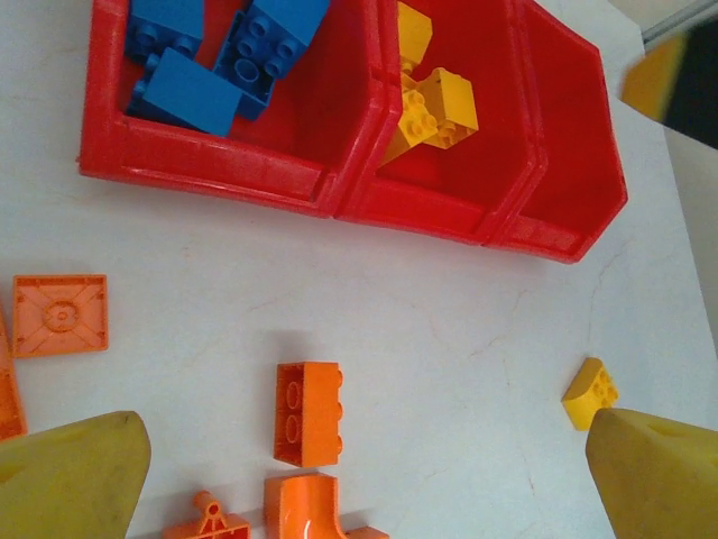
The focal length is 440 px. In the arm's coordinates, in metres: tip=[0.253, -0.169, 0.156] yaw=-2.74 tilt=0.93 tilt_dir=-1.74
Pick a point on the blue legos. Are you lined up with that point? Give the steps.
Blue legos: pixel (191, 90)
Spot straight below the gripper: (187, 417)
Offset right in the image ≈ -0.022 m
Offset up in the image ≈ 0.145 m
Image right, in the arm's axes = (cos(yaw), sin(yaw)) = (cos(-2.74), sin(-2.74)) = (-0.920, -0.391)
Image up, in the arm's axes = (-sin(yaw), cos(yaw)) = (0.391, -0.920)
Move = offset right × image right + offset up × image up = -0.022 × (-0.920, -0.391) + 0.145 × (0.391, -0.920) = (0.077, -0.125) m
Target = tip + move = (0.253, -0.169) + (0.077, -0.125) = (0.330, -0.294) m
Distance to move = √(0.077² + (-0.125)²) = 0.147 m
Lined up (within 0.02 m)? 0.147 ≥ 0.02, so no
